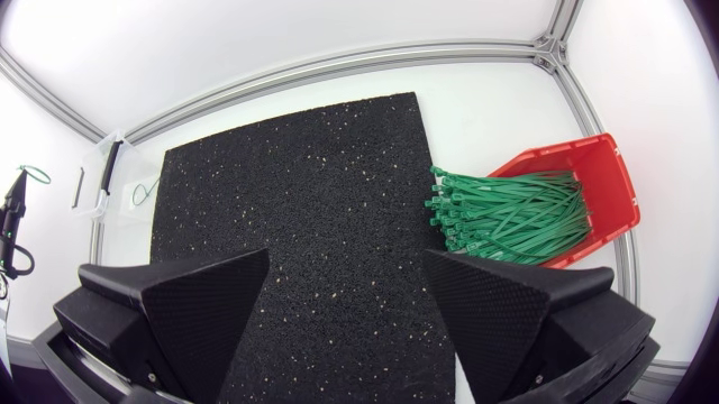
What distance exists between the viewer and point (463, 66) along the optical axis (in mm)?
447

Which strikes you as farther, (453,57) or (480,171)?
(453,57)

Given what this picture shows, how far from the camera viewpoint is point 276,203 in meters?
0.410

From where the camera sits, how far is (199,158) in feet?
1.593

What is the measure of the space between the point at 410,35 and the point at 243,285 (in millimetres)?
522

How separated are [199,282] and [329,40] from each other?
1.654ft

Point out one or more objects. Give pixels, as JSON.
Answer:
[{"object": "red box", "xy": [608, 168]}]

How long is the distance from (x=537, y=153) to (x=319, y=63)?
16.66 inches

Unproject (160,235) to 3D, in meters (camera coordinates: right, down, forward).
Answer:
(-0.417, 0.101, 0.445)

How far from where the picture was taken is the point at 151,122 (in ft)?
1.836

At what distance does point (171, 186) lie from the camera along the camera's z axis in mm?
480

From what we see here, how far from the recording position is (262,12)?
1.184 ft

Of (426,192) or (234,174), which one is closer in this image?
(426,192)

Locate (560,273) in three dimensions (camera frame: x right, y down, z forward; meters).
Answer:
(0.060, 0.024, 0.051)

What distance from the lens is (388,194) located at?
1.240ft

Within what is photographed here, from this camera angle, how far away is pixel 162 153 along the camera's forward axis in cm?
54.7

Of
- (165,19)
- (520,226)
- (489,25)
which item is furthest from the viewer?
(489,25)

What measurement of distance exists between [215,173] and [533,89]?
0.676 meters
